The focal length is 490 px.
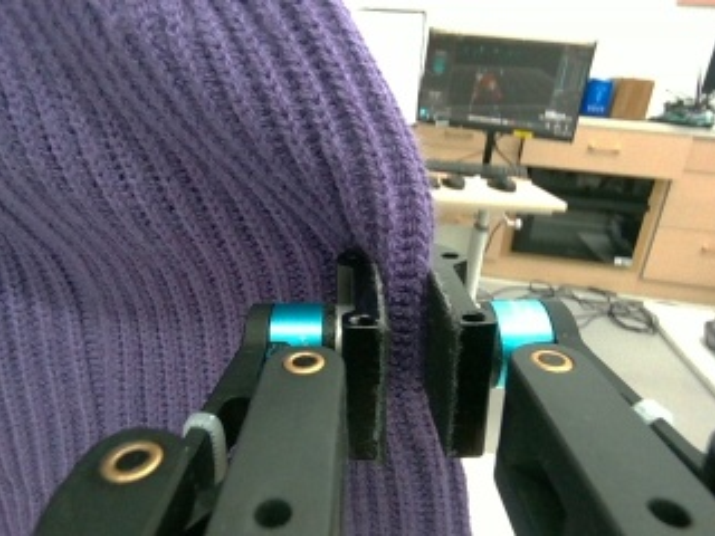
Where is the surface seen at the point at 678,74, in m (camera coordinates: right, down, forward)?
(1.710, -1.033, 2.610)

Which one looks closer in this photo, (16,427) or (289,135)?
(289,135)

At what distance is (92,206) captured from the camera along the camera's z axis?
0.328 feet

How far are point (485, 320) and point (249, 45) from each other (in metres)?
0.062

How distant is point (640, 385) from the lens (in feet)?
5.754

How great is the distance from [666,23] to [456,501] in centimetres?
320.9

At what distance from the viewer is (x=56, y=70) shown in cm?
9.2

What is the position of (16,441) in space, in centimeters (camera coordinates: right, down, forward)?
(-10.6, 5.4, 14.7)

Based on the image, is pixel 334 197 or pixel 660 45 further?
pixel 660 45

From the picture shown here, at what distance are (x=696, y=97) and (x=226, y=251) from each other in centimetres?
304.7

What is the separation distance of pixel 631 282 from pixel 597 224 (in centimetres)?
34.4

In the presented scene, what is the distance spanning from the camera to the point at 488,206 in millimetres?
1416

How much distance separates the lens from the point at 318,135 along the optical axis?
89mm

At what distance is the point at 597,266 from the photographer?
97.80 inches

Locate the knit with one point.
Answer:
(403, 313)

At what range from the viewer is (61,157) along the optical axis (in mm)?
96

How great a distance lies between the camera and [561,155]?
2.289 metres

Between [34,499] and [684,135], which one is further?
[684,135]
